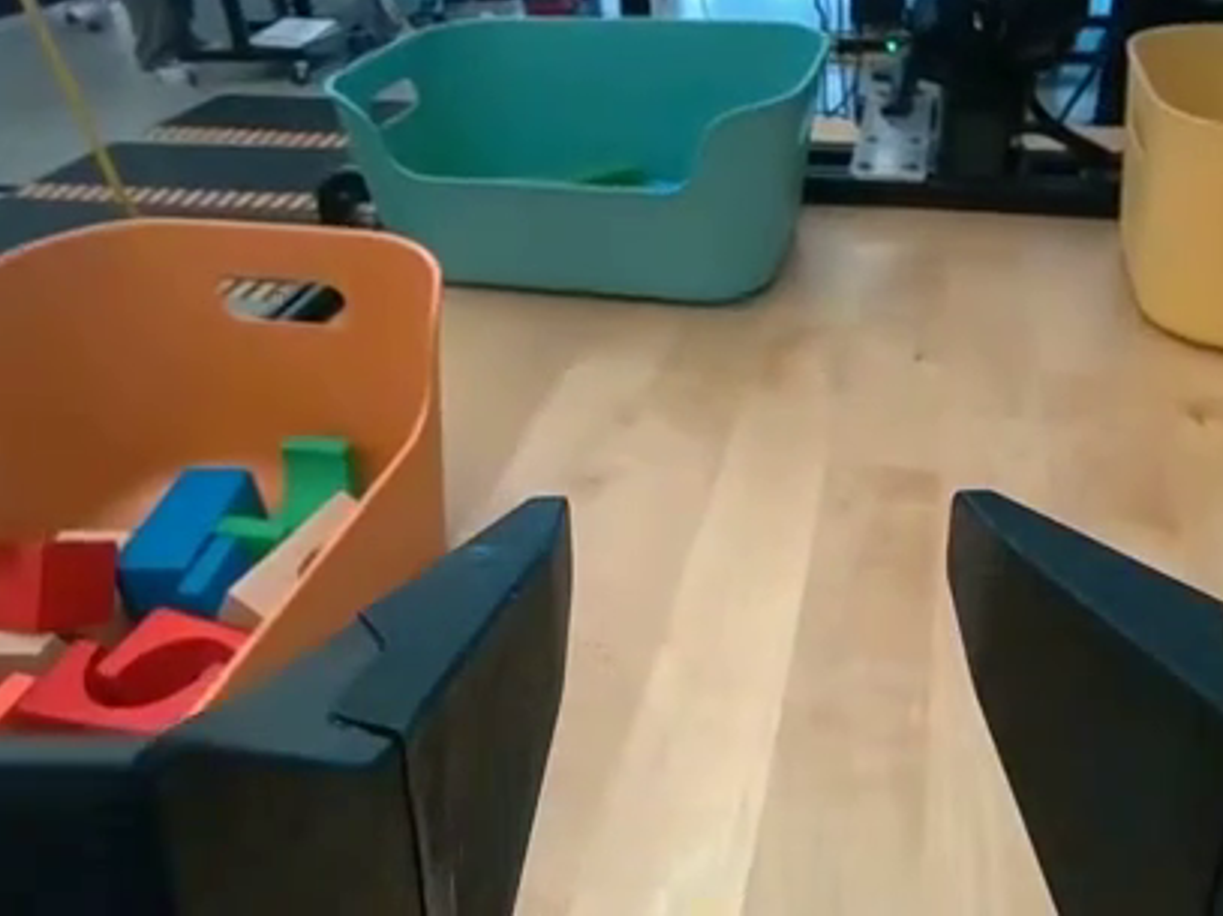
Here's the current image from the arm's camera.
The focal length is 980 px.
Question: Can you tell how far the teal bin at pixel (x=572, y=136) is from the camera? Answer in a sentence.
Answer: The teal bin at pixel (x=572, y=136) sits about 685 millimetres away.

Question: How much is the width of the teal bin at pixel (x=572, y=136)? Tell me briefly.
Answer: 256 millimetres or so.

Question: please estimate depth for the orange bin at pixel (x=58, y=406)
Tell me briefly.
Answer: 395 millimetres.

